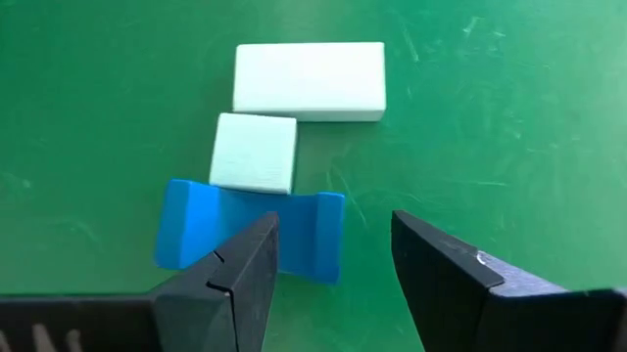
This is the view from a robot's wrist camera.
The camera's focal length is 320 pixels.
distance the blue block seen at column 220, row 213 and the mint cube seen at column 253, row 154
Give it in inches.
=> 1.0
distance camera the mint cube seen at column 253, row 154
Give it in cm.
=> 12.4
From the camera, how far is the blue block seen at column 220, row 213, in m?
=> 0.120
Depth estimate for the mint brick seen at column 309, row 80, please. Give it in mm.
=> 129
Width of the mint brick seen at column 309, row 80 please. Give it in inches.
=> 1.3
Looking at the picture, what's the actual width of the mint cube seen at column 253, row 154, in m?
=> 0.031
